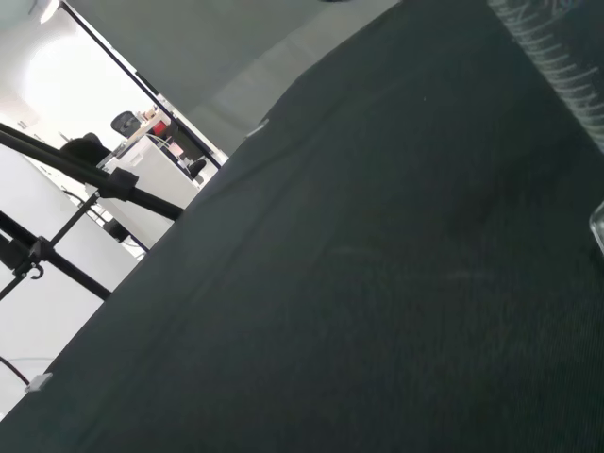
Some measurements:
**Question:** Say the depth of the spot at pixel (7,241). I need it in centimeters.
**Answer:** 76.7

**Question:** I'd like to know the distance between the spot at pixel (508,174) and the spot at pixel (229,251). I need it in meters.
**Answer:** 0.241

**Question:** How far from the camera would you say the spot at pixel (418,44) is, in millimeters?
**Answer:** 514

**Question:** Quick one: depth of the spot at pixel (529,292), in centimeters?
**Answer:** 17.8

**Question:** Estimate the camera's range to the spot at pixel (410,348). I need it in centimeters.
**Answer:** 19.7

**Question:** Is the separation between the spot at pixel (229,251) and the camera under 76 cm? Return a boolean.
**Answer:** true

